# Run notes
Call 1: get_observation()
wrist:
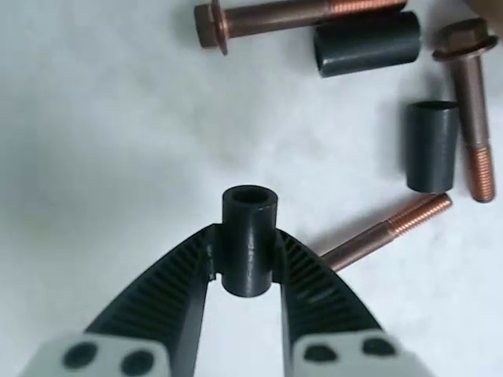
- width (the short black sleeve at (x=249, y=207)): 2.1 centimeters
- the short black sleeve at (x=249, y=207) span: 4.1 centimeters
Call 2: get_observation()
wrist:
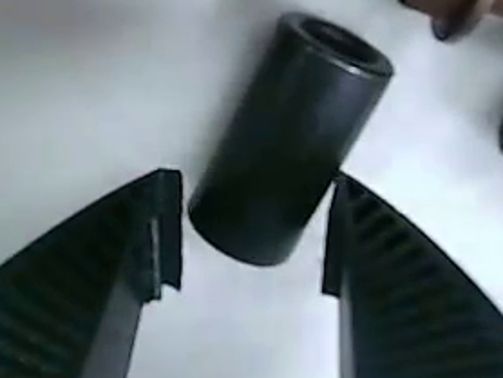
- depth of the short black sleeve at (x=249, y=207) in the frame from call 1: 11.6 centimeters
